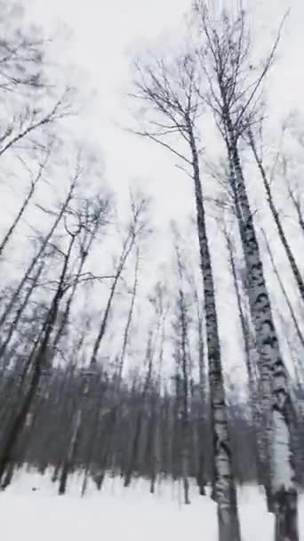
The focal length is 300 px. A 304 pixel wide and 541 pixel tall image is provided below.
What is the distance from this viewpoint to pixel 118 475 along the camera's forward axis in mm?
32062

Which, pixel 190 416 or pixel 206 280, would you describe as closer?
pixel 206 280

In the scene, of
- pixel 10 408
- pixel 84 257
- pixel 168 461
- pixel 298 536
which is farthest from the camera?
pixel 168 461

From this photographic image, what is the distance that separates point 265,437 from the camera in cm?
1076

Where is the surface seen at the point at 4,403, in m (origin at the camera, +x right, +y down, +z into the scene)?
(-9.67, 8.73, 19.86)

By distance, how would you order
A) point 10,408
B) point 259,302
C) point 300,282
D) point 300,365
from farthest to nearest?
point 300,365
point 10,408
point 300,282
point 259,302

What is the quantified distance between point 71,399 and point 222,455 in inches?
1153

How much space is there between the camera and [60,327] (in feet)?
40.1

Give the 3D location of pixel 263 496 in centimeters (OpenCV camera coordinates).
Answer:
(770, 1561, 2086)

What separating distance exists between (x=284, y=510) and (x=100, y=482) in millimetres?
17054

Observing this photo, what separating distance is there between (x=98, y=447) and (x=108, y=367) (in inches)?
362

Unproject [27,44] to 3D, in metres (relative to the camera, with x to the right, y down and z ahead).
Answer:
(-3.13, -5.67, 7.57)

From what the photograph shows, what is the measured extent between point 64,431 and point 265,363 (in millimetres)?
29743

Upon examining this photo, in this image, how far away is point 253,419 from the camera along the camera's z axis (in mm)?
13641

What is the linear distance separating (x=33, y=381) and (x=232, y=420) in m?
28.7

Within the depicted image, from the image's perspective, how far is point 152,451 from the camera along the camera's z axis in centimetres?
3180

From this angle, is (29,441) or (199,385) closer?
(199,385)

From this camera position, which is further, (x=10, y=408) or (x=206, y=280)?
(x=10, y=408)

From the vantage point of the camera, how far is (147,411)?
35.2 m

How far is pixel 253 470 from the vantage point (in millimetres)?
42969

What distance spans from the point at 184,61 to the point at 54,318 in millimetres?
8065

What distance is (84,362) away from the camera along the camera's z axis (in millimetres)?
22969

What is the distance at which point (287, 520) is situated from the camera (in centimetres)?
319
